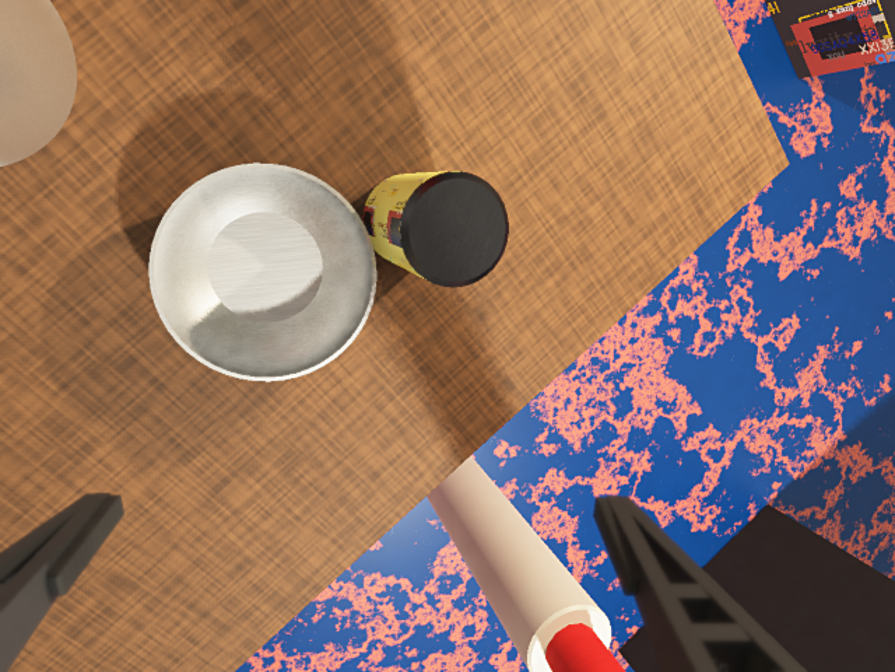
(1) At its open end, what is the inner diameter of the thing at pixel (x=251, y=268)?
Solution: about 135 mm
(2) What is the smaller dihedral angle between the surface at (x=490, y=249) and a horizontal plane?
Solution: about 1°
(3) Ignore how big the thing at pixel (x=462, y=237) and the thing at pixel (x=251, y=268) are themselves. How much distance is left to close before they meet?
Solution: about 4 mm
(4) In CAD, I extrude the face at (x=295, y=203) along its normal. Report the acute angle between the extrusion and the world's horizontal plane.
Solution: about 51°
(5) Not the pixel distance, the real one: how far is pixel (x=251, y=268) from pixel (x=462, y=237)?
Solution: about 166 mm
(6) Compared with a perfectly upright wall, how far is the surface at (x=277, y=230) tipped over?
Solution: about 90°
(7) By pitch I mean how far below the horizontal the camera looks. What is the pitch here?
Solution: about 67°
